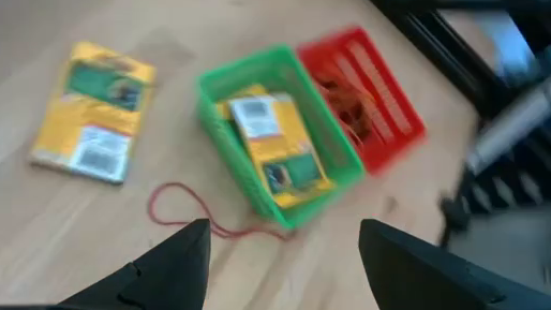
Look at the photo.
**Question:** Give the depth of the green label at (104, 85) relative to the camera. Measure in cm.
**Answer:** Somewhere near 30.1 centimetres.

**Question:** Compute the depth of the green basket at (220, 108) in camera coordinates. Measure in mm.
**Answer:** Its depth is about 324 millimetres.

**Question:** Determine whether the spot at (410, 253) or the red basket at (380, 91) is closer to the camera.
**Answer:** The spot at (410, 253) is closer to the camera.

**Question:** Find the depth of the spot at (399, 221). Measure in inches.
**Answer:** Roughly 17.0 inches from the viewpoint.

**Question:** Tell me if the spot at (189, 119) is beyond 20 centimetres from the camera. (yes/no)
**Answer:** yes

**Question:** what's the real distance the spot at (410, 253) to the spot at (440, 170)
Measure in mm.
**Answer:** I get 459 millimetres.

